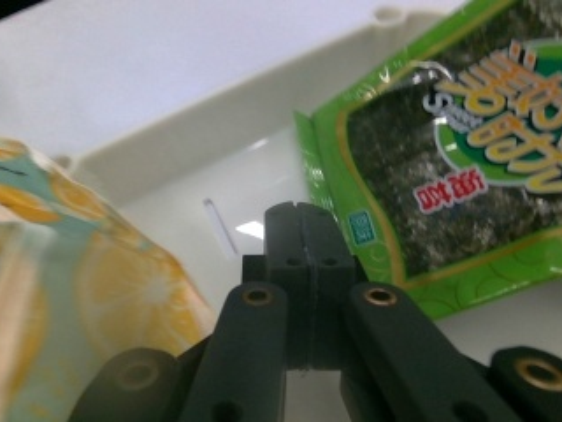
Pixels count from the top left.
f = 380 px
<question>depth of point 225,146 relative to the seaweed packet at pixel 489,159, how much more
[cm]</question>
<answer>Approximately 5.8cm.</answer>
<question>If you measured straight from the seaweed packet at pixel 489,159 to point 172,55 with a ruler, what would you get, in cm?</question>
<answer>Approximately 20.6cm.</answer>
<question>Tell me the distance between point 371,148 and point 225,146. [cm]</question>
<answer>Approximately 7.2cm.</answer>
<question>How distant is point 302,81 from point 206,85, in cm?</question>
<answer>Approximately 7.1cm.</answer>
